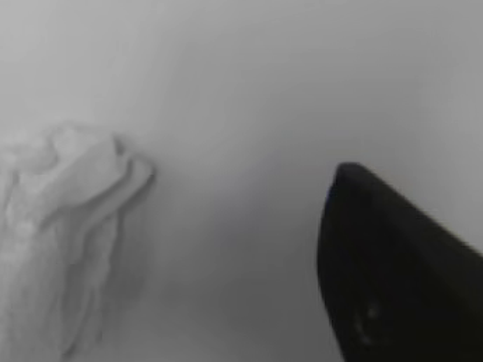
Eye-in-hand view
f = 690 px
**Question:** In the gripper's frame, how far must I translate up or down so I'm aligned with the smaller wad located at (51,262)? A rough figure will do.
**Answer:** 0.05 metres down

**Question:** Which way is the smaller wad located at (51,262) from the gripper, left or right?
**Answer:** left

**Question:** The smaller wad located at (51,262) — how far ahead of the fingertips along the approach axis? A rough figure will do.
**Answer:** 0.05 metres

